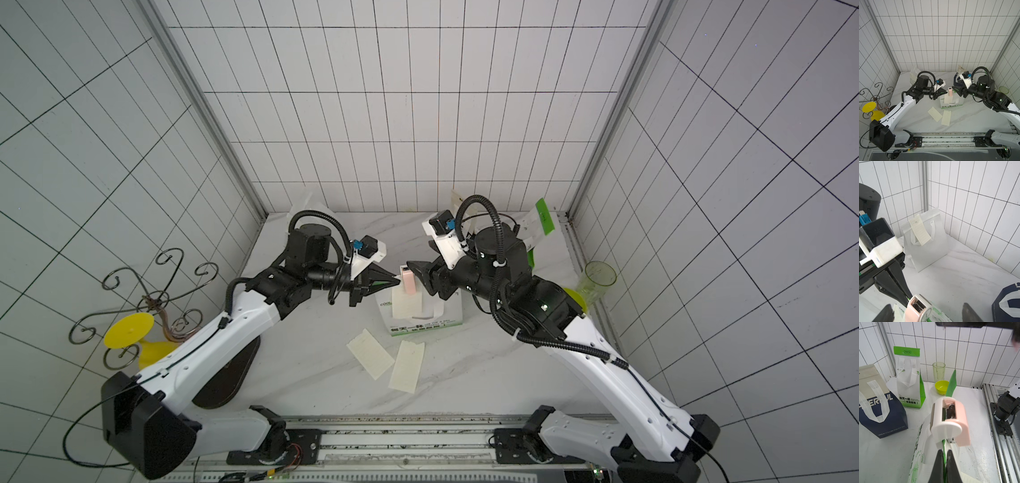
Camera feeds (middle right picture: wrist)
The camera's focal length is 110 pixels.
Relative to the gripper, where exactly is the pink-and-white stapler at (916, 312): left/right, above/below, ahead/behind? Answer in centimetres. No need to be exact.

left by 1 cm, down by 5 cm and forward by 3 cm

